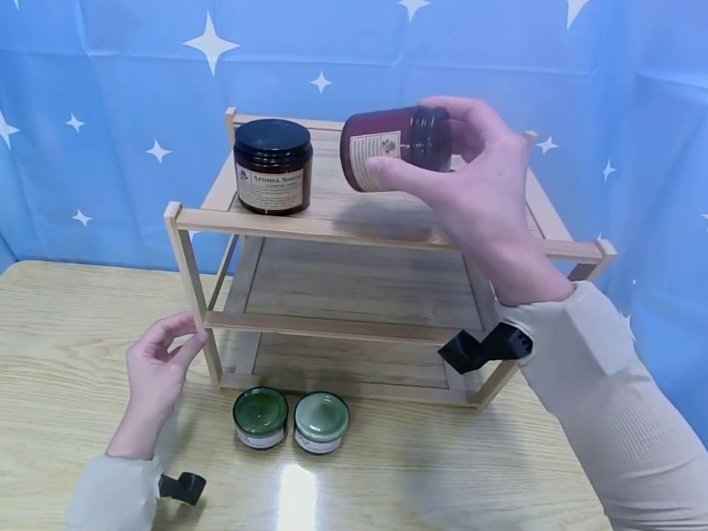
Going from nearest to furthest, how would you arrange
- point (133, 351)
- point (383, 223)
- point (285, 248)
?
point (383, 223)
point (133, 351)
point (285, 248)

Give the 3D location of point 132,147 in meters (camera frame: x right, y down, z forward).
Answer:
(-0.296, -0.176, 0.536)

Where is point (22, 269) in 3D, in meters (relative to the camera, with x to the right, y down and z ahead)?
(-0.536, 0.007, 0.626)

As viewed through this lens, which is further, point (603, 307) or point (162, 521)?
point (162, 521)

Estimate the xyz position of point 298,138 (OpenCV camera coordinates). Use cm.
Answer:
(-4.2, -10.5, 30.7)

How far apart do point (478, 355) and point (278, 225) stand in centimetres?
17.9

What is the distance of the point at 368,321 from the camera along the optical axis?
0.439 meters

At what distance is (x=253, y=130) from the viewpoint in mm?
305

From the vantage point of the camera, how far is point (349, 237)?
0.314 m

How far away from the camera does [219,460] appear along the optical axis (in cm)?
44.6

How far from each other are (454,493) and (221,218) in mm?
407

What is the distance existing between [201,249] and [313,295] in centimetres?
26.8

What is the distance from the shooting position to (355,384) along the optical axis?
0.527m

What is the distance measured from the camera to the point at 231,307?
0.428 meters

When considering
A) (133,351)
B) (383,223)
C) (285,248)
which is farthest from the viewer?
(285,248)

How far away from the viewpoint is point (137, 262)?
0.654 metres

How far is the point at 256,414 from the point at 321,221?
0.852ft

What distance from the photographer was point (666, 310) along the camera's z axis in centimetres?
58.4

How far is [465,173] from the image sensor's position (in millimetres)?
260

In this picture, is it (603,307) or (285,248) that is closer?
(603,307)

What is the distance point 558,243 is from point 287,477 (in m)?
0.377

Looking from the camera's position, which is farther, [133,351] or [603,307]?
[133,351]

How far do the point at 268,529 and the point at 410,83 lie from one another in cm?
56.0
